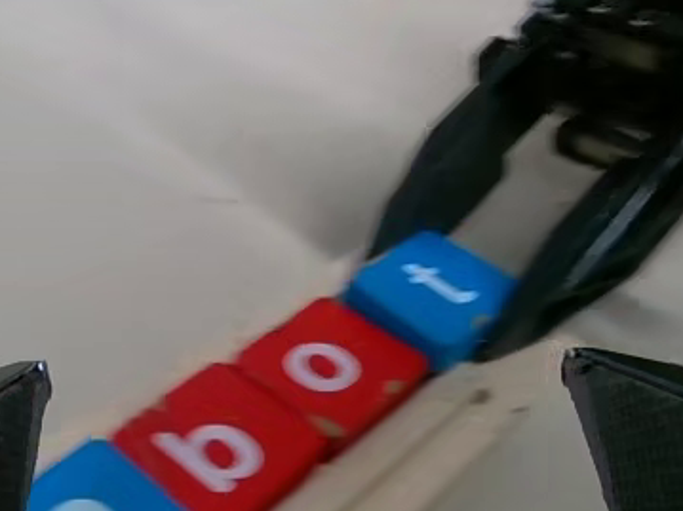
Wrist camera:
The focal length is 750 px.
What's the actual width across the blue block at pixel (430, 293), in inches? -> 1.2 inches
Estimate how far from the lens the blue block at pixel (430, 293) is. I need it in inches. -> 6.6 inches
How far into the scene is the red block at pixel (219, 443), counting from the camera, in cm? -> 14.4 centimeters
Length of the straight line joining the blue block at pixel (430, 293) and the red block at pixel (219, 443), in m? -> 0.060 meters
